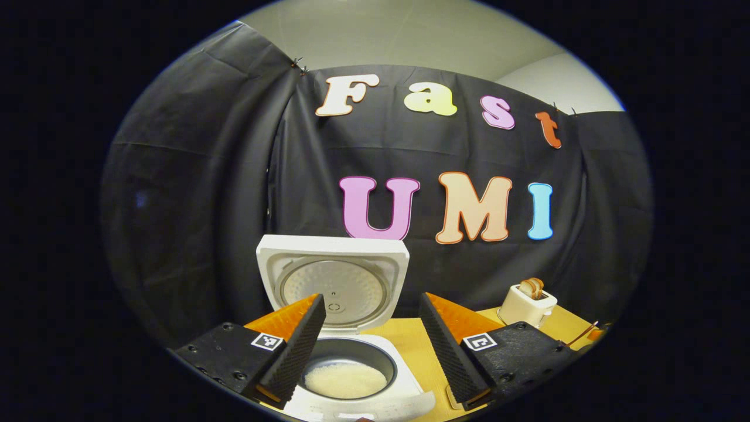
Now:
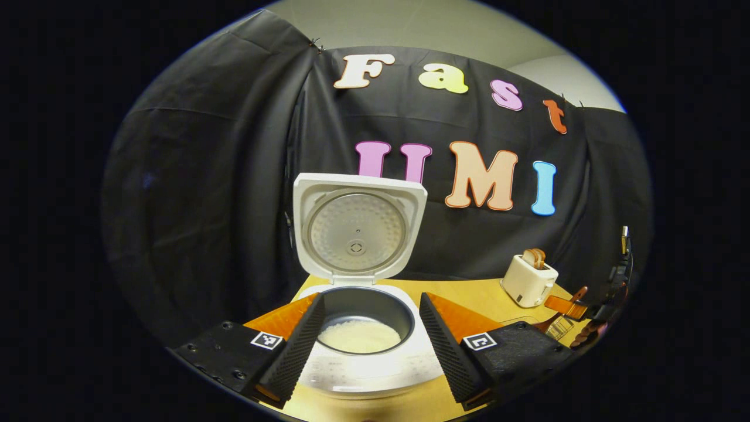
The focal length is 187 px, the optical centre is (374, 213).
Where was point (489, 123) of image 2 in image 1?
[480, 147]
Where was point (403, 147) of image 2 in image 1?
[389, 183]
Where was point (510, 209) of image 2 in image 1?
[505, 238]
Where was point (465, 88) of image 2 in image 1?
[454, 109]
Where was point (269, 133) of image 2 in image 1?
[248, 169]
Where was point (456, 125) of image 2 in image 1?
[445, 153]
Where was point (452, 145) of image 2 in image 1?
[441, 177]
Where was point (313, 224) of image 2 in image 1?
[284, 287]
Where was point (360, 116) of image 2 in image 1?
[343, 148]
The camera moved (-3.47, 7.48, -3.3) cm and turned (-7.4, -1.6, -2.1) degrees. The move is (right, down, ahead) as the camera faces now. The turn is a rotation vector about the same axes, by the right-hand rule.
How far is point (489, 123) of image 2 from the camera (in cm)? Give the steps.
Match in image 1: (480, 147)
Lens distortion: too large to triangulate
Depth ≈ 58.8 cm
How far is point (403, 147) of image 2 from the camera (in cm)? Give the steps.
Match in image 1: (389, 183)
Lens distortion: too large to triangulate
Depth ≈ 67.5 cm
